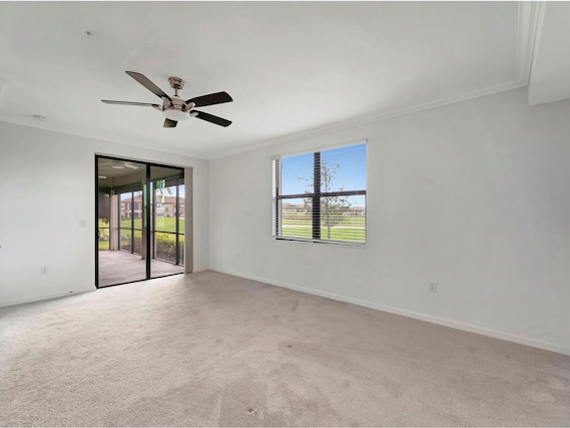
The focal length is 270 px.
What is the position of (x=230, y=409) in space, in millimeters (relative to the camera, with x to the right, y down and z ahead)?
(-337, 1224, 1715)

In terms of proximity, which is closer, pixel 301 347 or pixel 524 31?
pixel 524 31

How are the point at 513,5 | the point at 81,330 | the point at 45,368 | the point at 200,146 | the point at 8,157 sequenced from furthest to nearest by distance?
the point at 200,146, the point at 8,157, the point at 81,330, the point at 45,368, the point at 513,5

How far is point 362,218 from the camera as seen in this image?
3.71 m

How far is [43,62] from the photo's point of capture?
7.77 feet

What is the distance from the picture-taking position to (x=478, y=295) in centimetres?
275

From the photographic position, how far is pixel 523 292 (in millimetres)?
2516

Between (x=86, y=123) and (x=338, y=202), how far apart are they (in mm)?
3748

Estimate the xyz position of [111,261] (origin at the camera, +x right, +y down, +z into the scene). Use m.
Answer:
(-3.35, 0.92, 5.37)

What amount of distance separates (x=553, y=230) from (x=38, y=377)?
14.4 ft

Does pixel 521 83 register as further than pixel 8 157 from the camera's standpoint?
No

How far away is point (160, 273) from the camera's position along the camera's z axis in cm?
551

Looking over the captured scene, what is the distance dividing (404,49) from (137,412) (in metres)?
3.13

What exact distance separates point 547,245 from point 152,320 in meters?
4.08

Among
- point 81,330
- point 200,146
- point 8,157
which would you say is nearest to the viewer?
point 81,330

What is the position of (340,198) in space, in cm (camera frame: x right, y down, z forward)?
(81, -22, 396)

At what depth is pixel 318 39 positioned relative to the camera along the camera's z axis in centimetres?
200

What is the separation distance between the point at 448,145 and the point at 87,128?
4912 mm

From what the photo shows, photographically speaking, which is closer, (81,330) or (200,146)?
(81,330)

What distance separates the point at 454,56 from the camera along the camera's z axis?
218 cm

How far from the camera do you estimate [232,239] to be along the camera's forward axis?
5497 millimetres

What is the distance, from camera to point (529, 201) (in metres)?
2.48

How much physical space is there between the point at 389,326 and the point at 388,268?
0.72 metres
